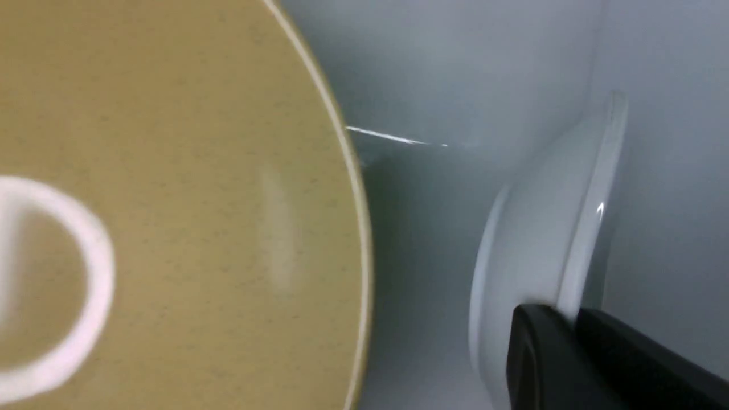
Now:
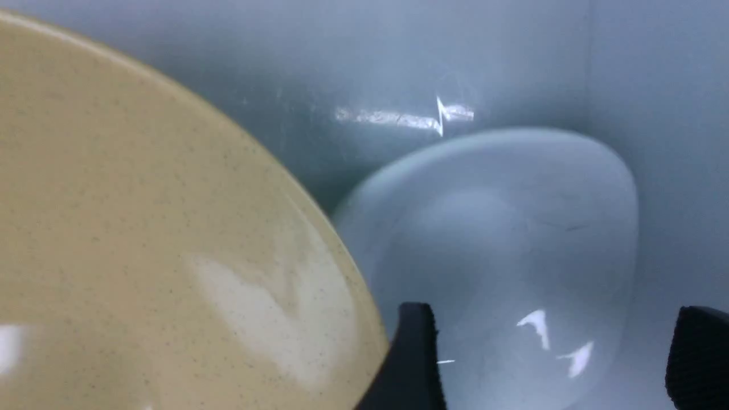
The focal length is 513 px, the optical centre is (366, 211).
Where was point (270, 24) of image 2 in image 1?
out of view
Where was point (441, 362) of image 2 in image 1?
on the gripper
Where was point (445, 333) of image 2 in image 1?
on the gripper
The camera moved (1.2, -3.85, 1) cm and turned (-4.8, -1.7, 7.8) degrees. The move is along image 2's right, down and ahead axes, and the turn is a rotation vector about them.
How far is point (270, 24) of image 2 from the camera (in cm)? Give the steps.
Same point in image 1: out of view, so can't triangulate
Depth ~ 19.6 cm
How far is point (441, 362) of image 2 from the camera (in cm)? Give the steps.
Same point in image 1: it moves with the camera, so can't triangulate
Depth ~ 8.8 cm
